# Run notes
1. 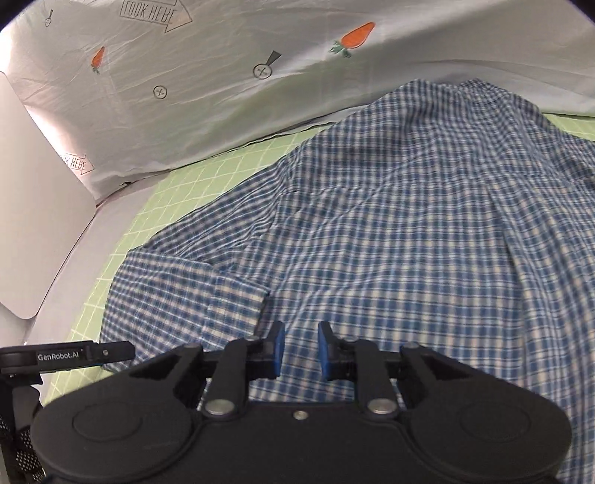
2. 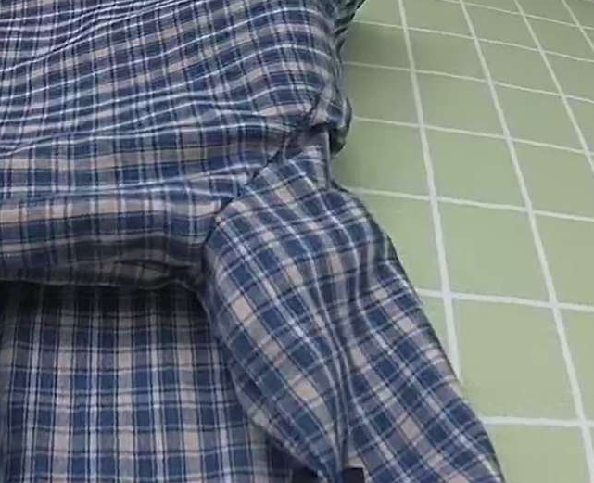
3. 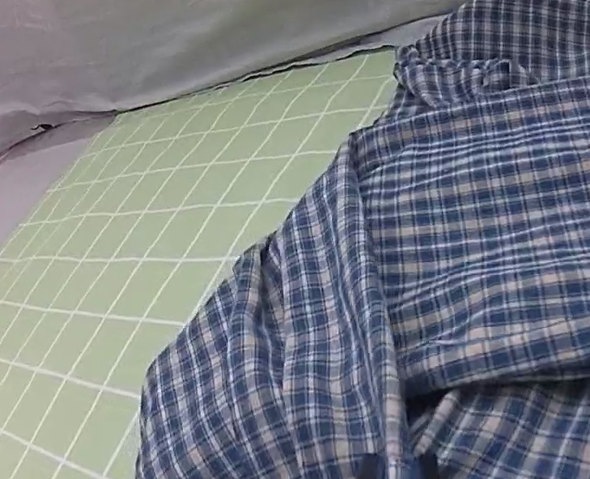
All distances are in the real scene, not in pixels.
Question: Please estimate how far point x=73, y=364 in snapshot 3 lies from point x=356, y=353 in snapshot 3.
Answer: I'd say 219mm.

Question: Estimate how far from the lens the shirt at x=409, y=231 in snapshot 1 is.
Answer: 208mm, roughly.

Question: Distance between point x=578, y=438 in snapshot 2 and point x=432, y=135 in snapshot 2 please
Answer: Close to 141mm.

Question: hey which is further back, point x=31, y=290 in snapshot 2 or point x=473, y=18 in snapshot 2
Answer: Point x=473, y=18 in snapshot 2 lies farther out.

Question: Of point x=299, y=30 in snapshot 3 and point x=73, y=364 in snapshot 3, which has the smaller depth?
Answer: That would be point x=73, y=364 in snapshot 3.

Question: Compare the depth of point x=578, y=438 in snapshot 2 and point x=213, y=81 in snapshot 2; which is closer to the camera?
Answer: That's point x=578, y=438 in snapshot 2.

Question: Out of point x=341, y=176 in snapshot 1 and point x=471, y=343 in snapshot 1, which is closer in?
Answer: Point x=471, y=343 in snapshot 1 is in front.

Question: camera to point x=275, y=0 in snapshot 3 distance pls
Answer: I'd estimate 481mm.

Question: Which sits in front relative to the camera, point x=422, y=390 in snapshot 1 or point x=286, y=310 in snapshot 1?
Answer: Point x=422, y=390 in snapshot 1 sits closer.

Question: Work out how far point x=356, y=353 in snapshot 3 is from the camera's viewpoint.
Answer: The depth is 193mm.

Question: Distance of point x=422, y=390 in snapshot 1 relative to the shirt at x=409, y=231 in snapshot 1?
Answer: About 165mm apart.

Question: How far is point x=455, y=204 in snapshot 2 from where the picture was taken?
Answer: 247mm from the camera.

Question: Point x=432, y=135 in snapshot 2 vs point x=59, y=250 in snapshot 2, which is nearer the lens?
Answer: Point x=59, y=250 in snapshot 2 sits closer.

